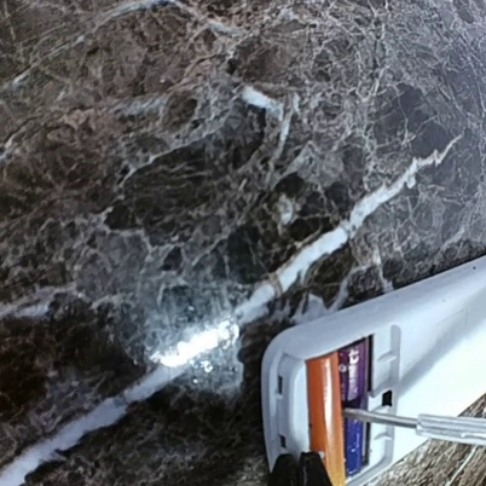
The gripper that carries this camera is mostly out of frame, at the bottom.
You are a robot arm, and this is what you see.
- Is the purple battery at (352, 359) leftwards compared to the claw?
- No
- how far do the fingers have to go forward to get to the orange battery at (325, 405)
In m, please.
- Counting only the direction the gripper points, the orange battery at (325, 405) is ahead of the jaw tips by 0.006 metres.
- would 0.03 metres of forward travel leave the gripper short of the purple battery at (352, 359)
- No
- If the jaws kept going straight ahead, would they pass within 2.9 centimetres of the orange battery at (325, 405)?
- Yes
